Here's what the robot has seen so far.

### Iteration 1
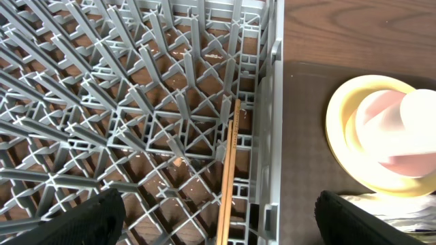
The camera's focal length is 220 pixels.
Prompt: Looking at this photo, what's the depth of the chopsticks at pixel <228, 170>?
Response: 285 mm

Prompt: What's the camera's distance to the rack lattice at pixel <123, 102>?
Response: 319 mm

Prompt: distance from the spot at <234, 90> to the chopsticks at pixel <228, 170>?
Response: 122 mm

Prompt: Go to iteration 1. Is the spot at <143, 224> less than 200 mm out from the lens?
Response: no


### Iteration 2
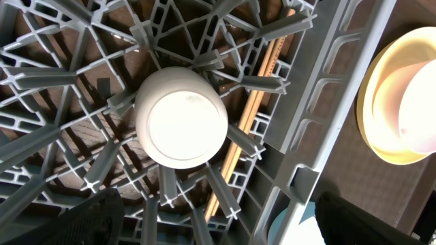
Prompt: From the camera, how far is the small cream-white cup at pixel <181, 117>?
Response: 132 mm

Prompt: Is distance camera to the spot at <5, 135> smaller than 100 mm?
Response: no


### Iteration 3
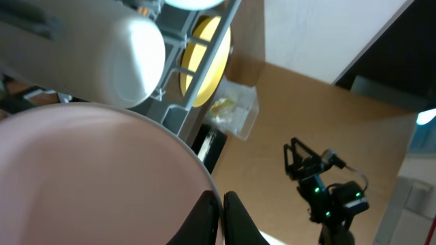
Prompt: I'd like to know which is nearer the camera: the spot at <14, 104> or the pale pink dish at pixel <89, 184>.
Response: the pale pink dish at pixel <89, 184>

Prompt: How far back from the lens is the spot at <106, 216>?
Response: 125 mm

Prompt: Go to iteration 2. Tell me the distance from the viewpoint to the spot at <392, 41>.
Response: 290 mm

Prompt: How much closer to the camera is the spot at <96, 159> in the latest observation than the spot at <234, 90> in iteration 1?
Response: 214 mm

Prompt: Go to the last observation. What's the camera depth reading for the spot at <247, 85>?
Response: 1002 mm

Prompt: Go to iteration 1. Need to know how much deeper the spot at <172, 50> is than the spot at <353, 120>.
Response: 57 mm

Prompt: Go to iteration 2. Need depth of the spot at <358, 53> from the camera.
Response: 172 mm

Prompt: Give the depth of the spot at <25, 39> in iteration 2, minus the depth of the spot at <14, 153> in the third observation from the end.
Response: -125 mm

